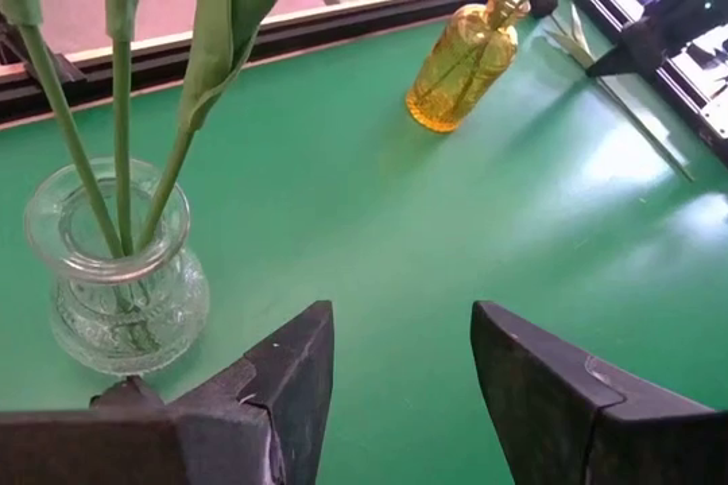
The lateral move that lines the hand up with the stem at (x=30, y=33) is 0.093m to the left.
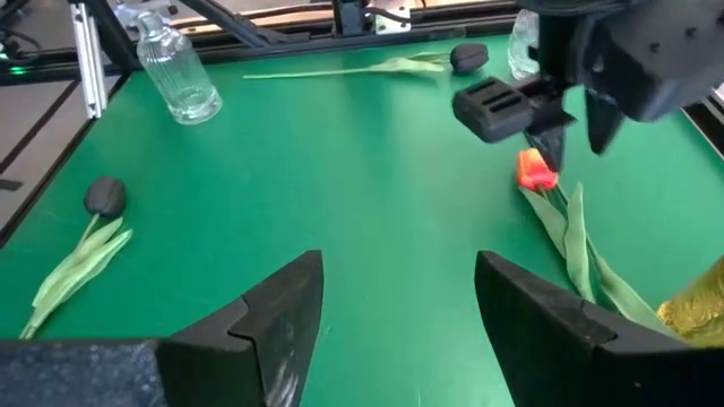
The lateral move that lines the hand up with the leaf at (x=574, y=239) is 0.159m to the right.
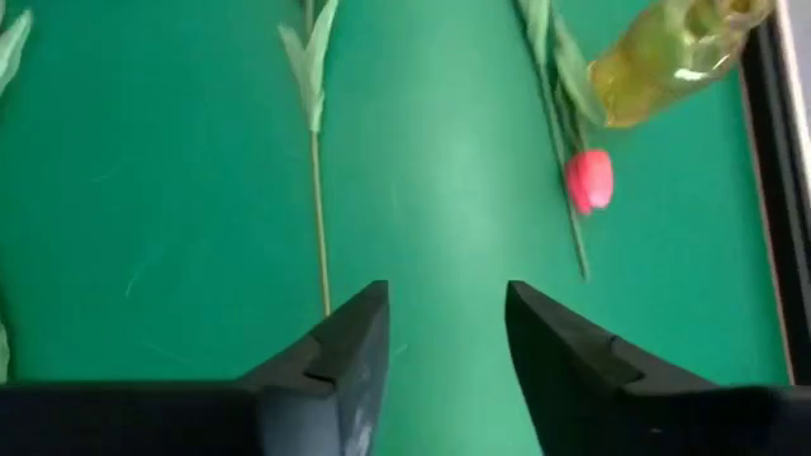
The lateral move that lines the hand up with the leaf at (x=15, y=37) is 0.321m to the left.
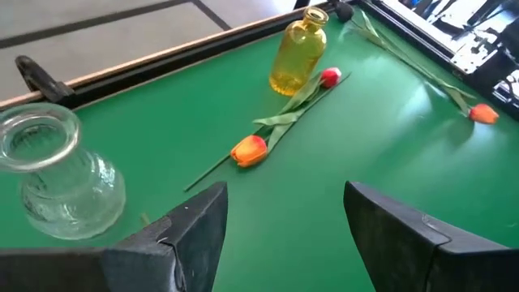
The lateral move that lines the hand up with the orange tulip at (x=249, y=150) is 0.027m to the left.
